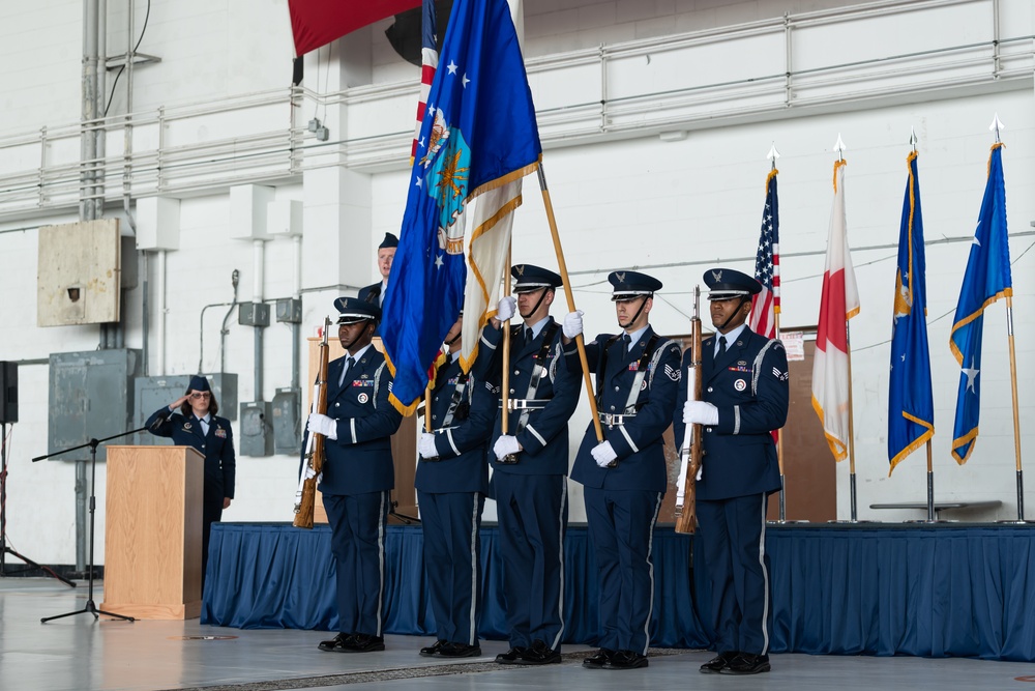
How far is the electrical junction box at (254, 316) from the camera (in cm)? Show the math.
Edge pixels: (238, 314), (269, 314)
Physical size ≈ 29.8 cm
Size in the image = 269 − 238 = 31 px
Focal length ≈ 2620 px
Distance = focal length × physical size ÷ size in the image = 2620 × 29.8 ÷ 31 = 2518.6 cm
